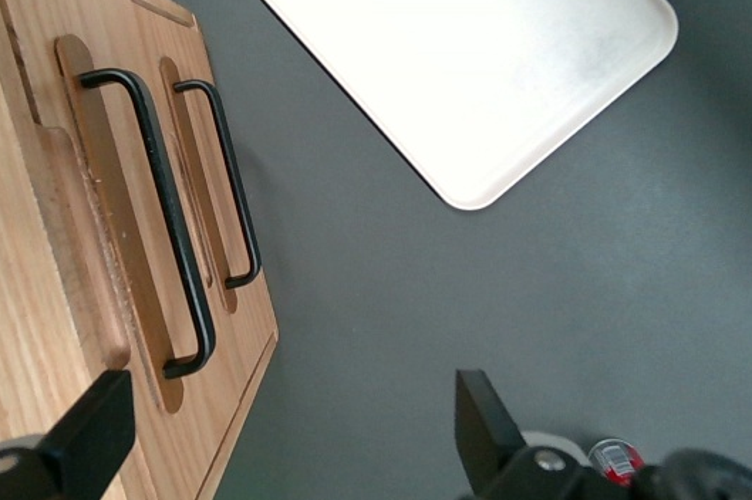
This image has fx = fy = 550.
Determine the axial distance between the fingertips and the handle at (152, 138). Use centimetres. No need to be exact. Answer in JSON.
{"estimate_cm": 13}
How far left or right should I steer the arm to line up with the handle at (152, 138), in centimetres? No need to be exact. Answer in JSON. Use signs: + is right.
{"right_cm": -8}
